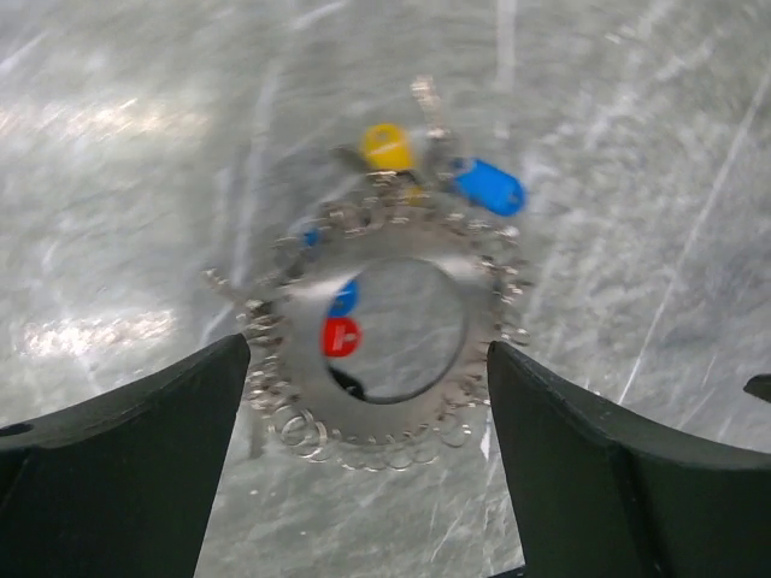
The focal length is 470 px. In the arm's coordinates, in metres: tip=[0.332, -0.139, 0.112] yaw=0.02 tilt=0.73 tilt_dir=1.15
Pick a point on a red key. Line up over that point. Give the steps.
Red key: at (341, 330)
Spot straight below the gripper: (303, 282)
Gap right in the image ≈ 0.019 m
Gap up in the image ≈ -0.027 m
Image right, in the arm's axes = (cos(yaw), sin(yaw)) = (cos(0.02), sin(0.02)) = (1.000, 0.020)
Image up, in the arm's axes = (-sin(yaw), cos(yaw)) = (-0.020, 1.000)
Move = gap right × image right + gap up × image up = 0.019 × (1.000, 0.020) + (-0.027) × (-0.020, 1.000) = (0.020, -0.027) m
Goal = tip + move = (0.332, -0.139) + (0.020, -0.027) = (0.352, -0.166) m
Length of the move = √(0.020² + (-0.027)²) = 0.034 m
Already lined up (within 0.02 m)? 0.034 ≥ 0.02, so no
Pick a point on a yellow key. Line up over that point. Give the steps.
Yellow key: at (387, 151)
Spot straight below the gripper: (303, 282)
Gap right in the image ≈ 0.043 m
Gap up in the image ≈ 0.066 m
Image right, in the arm's axes = (cos(yaw), sin(yaw)) = (cos(0.02), sin(0.02)) = (1.000, 0.020)
Image up, in the arm's axes = (-sin(yaw), cos(yaw)) = (-0.020, 1.000)
Move = gap right × image right + gap up × image up = 0.043 × (1.000, 0.020) + 0.066 × (-0.020, 1.000) = (0.042, 0.067) m
Goal = tip + move = (0.332, -0.139) + (0.042, 0.067) = (0.374, -0.072) m
Length of the move = √(0.042² + 0.067²) = 0.079 m
Already lined up (within 0.02 m)? 0.079 ≥ 0.02, so no
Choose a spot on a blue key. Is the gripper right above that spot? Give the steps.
Blue key: at (488, 187)
Spot straight below the gripper: (303, 282)
Gap right in the image ≈ 0.100 m
Gap up in the image ≈ 0.049 m
Image right, in the arm's axes = (cos(yaw), sin(yaw)) = (cos(0.02), sin(0.02)) = (1.000, 0.020)
Image up, in the arm's axes = (-sin(yaw), cos(yaw)) = (-0.020, 1.000)
Move = gap right × image right + gap up × image up = 0.100 × (1.000, 0.020) + 0.049 × (-0.020, 1.000) = (0.099, 0.051) m
Goal = tip + move = (0.332, -0.139) + (0.099, 0.051) = (0.431, -0.088) m
Length of the move = √(0.099² + 0.051²) = 0.111 m
Lined up (within 0.02 m)? 0.111 ≥ 0.02, so no
